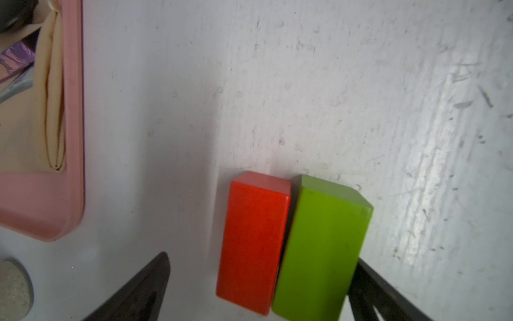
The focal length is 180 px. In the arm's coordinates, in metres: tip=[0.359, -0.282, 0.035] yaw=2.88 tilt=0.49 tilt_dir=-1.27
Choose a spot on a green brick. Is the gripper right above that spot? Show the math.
Green brick: at (321, 249)
Spot straight below the gripper: (255, 258)
Gap right in the picture ≈ 0.033 m
Gap up in the picture ≈ 0.014 m
Picture right, in the arm's axes = (cos(yaw), sin(yaw)) = (cos(2.88), sin(2.88)) = (-0.966, 0.259)
Picture up, in the arm's axes = (-sin(yaw), cos(yaw)) = (-0.259, -0.966)
Move = gap right × picture right + gap up × picture up = 0.033 × (-0.966, 0.259) + 0.014 × (-0.259, -0.966) = (-0.036, -0.005) m
Target = tip + move = (0.359, -0.282) + (-0.036, -0.005) = (0.323, -0.287) m
Distance to move = √((-0.036)² + (-0.005)²) = 0.036 m
Lined up (within 0.02 m)? 0.036 ≥ 0.02, so no
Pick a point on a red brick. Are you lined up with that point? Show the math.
Red brick: at (254, 242)
Spot straight below the gripper: (255, 258)
Gap right in the picture ≈ 0.002 m
Gap up in the picture ≈ 0.013 m
Picture right, in the arm's axes = (cos(yaw), sin(yaw)) = (cos(2.88), sin(2.88)) = (-0.966, 0.259)
Picture up, in the arm's axes = (-sin(yaw), cos(yaw)) = (-0.259, -0.966)
Move = gap right × picture right + gap up × picture up = 0.002 × (-0.966, 0.259) + 0.013 × (-0.259, -0.966) = (-0.005, -0.012) m
Target = tip + move = (0.359, -0.282) + (-0.005, -0.012) = (0.354, -0.294) m
Distance to move = √((-0.005)² + (-0.012)²) = 0.013 m
Lined up (within 0.02 m)? 0.013 < 0.02, so yes
